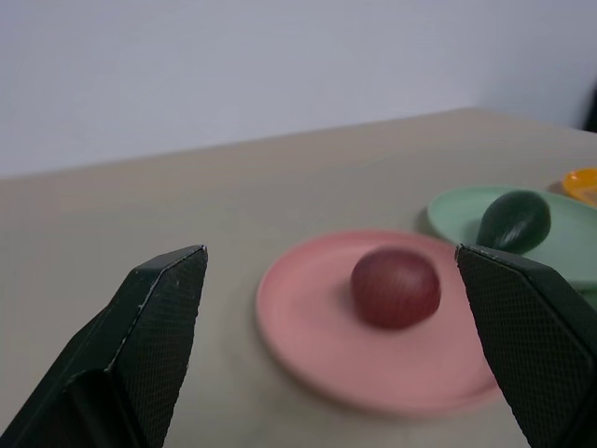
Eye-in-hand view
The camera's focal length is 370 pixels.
Prompt: Could you check which is nearer to the camera, the purple fruit at [395, 287] or the spot at [548, 413]?
Response: The spot at [548, 413].

Prompt: State how much farther from the camera the spot at [333, 282] is than the spot at [115, 427]. Round it. Say it as you would aloud.
Response: Ten inches.

Prompt: Along the optical axis, what's the offset from the spot at [508, 383] to the spot at [341, 422]? Round it. Say it as you would aloud.
Response: Five inches.

Prompt: camera to the spot at [538, 244] distance pls
Round it. Say it as you would aloud.
Response: Thirteen inches.

